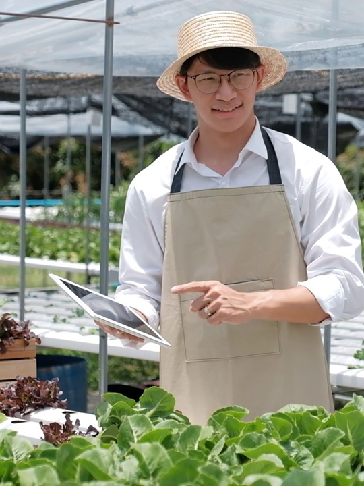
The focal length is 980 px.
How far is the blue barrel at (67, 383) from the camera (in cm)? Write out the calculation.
Edge pixels: (69, 355), (69, 410)
Real size ≈ 23.4 cm
Size in pixels = 410 − 355 = 55 px
Distance = focal length × real size / size in pixels = 980 × 23.4 / 55 = 416.9 cm
